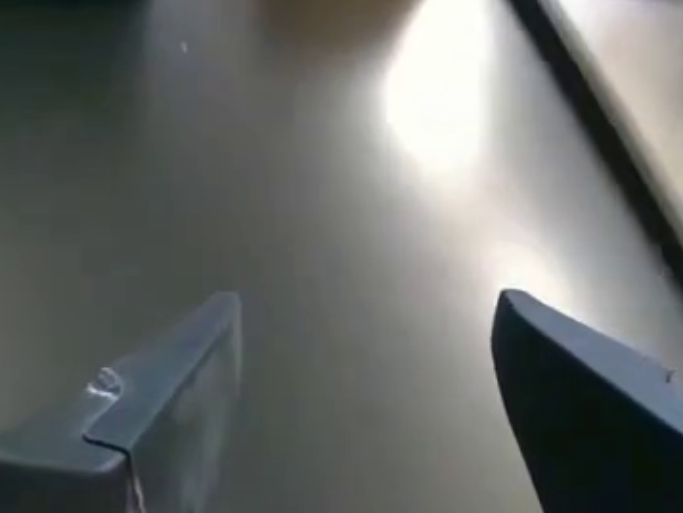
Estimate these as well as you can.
pixel x=659, y=2 distance to camera: 277.4cm
larger camera distance pixel x=412, y=190 or pixel x=111, y=22: Pixel x=412, y=190
point-to-point distance pixel x=659, y=2–pixel x=410, y=29: 290.6cm
pixel x=293, y=41 camera depth: 35.6cm
